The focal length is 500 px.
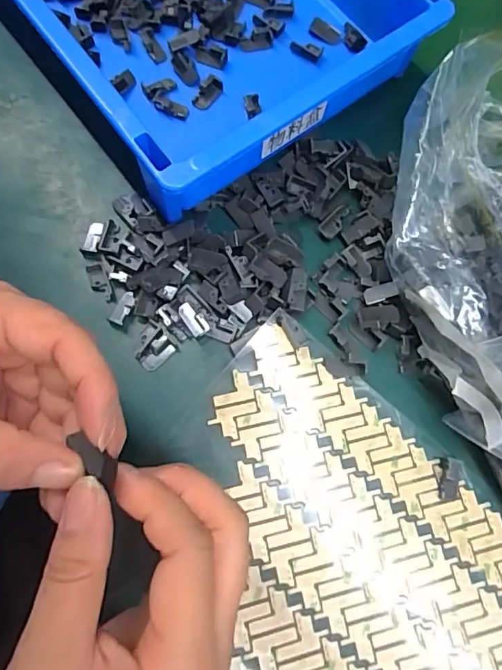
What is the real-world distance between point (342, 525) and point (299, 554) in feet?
0.086

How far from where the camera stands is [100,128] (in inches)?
12.36

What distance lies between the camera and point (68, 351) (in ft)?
0.593

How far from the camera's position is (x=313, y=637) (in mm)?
265

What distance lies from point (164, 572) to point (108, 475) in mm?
35

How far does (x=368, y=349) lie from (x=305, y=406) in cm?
5.1

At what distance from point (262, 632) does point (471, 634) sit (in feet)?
0.341

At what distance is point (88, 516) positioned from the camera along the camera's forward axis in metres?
0.174

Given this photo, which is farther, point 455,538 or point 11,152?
point 11,152

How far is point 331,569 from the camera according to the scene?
0.888 feet

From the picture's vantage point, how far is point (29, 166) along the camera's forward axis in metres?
0.309

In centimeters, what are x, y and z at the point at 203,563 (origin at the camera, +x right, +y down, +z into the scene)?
(-1.5, 6.9, 17.3)

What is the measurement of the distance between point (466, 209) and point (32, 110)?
286mm

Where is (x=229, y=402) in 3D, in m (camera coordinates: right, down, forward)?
(-0.011, 0.030, 0.277)

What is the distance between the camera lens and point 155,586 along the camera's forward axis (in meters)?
0.171

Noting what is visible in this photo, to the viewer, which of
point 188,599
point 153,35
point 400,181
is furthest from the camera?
point 153,35

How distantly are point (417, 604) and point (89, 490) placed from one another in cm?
18.5

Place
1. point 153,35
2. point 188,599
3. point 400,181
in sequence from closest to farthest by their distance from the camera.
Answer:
1. point 188,599
2. point 400,181
3. point 153,35

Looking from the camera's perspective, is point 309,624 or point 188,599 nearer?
point 188,599

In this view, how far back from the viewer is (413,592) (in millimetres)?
271

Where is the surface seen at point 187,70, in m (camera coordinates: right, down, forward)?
(-0.041, -0.178, 0.303)

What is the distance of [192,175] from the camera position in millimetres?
236

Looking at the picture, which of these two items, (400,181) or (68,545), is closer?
(68,545)
